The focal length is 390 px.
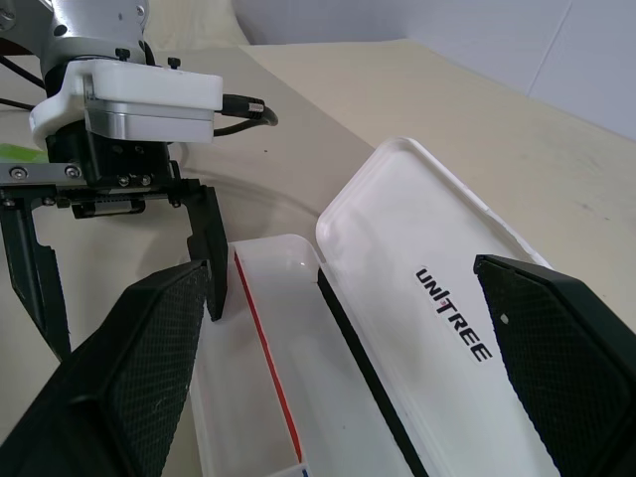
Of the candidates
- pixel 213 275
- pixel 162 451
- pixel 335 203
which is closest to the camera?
pixel 162 451

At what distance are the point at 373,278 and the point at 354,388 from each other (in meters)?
0.07

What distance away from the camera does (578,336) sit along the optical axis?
0.209 feet

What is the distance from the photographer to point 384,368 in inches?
8.52

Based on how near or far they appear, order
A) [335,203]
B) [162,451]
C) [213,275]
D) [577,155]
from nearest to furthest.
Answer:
[162,451] < [213,275] < [335,203] < [577,155]

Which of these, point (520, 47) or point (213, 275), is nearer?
point (213, 275)

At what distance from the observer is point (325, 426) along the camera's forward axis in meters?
0.19

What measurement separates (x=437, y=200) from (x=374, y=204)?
47 mm

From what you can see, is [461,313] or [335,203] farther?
[335,203]

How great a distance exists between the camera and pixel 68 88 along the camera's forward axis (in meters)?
0.15

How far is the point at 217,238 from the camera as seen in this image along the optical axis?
217 mm

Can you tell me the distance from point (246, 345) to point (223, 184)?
0.499 feet

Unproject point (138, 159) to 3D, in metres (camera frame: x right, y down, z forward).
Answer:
(-0.079, -0.036, 0.176)

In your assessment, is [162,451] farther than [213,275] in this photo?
No

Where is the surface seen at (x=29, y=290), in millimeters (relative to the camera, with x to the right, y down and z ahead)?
(-112, 21, 152)

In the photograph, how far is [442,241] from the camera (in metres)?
0.21

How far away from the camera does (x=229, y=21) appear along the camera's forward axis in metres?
0.92

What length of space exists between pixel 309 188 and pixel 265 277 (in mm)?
110

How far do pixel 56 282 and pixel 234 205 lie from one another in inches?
6.21

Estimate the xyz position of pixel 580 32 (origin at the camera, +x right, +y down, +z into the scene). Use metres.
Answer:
(0.372, -0.286, 0.538)

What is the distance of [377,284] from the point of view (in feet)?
0.78

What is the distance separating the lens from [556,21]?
21.85 inches

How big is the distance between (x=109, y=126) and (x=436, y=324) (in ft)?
0.56
